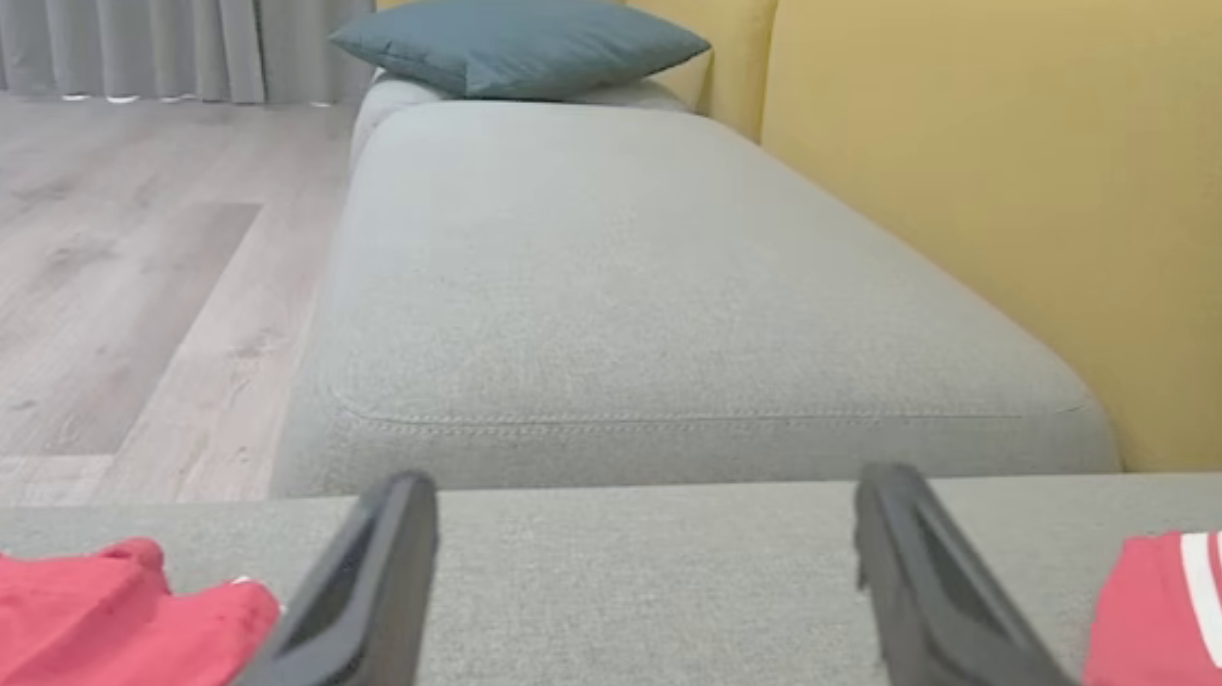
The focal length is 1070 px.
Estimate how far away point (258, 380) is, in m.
1.48
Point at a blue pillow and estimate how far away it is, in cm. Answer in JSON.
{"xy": [536, 42], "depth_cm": 167.8}
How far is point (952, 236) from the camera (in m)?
1.04
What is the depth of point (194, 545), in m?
0.42
